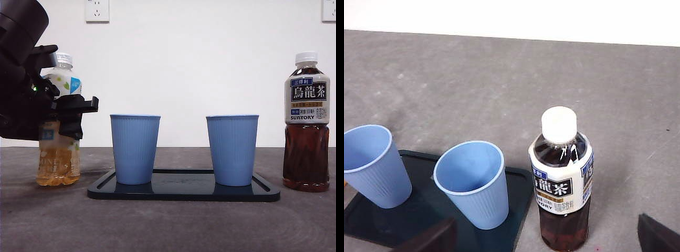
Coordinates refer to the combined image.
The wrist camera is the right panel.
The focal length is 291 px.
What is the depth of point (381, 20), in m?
0.789
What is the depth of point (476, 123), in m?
0.550
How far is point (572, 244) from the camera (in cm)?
36.2
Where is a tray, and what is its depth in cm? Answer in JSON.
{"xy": [519, 195], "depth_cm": 43.6}
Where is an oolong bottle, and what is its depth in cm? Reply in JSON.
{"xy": [561, 188], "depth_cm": 27.3}
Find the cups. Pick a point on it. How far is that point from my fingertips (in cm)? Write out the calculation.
Where the fingertips would meet: pixel (549, 224), depth ≈ 12.3 cm
Cups: pixel (367, 165), depth ≈ 35.6 cm
Ahead = object depth − fingertip depth = 35.6 − 12.3 = 23.3 cm
Right of the fingertips ≈ -21.9 cm
Down from the fingertips ≈ -1.6 cm
Distance = √(ahead² + right² + down²) = √(23.3² + (-21.9)² + (-1.6)²) = 32.0 cm
